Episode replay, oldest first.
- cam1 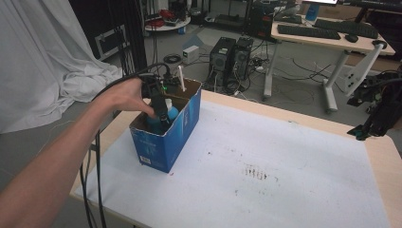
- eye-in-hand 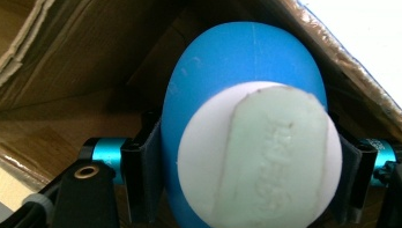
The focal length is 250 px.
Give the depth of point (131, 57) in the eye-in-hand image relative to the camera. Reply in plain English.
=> 193 mm from the camera.
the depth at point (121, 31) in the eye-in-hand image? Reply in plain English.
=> About 140 mm from the camera.
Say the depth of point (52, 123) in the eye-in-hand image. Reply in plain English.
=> Depth: 112 mm.
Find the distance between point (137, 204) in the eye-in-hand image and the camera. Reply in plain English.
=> 76 mm.
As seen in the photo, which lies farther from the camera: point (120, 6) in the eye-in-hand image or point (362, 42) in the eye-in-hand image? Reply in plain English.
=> Point (362, 42) in the eye-in-hand image is further away.
